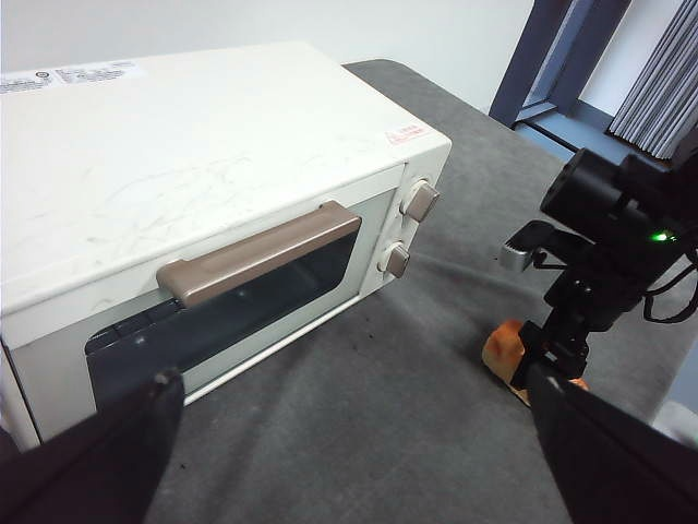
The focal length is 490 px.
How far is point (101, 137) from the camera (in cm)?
32.3
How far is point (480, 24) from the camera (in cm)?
135.1
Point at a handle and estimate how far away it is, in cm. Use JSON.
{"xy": [255, 251], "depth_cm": 29.8}
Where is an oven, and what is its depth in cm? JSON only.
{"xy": [196, 165], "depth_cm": 32.4}
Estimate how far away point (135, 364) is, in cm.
32.4
